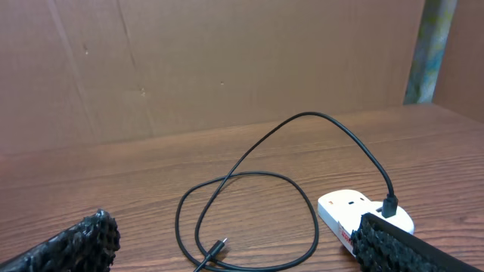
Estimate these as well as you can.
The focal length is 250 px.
In the photo, the black plug at (390, 202) is found to the right of the gripper.
The axial distance from the jaws to the black plug at (390, 202) is 11.7 cm.
